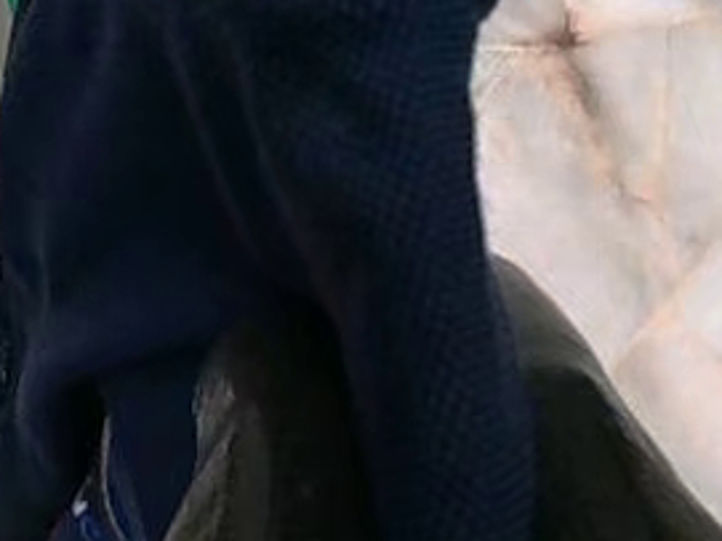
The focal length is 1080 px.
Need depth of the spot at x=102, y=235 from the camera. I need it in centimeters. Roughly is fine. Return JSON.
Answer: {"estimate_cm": 10}
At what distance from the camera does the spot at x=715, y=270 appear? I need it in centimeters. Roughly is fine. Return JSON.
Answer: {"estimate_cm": 91}
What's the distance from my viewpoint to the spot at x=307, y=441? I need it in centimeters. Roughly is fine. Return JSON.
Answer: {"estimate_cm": 6}
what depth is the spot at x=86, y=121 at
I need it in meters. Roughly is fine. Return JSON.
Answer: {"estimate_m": 0.09}
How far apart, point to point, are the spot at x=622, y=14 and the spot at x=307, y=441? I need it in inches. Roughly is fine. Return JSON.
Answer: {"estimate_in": 37}
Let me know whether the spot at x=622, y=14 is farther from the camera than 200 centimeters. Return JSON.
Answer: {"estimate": false}
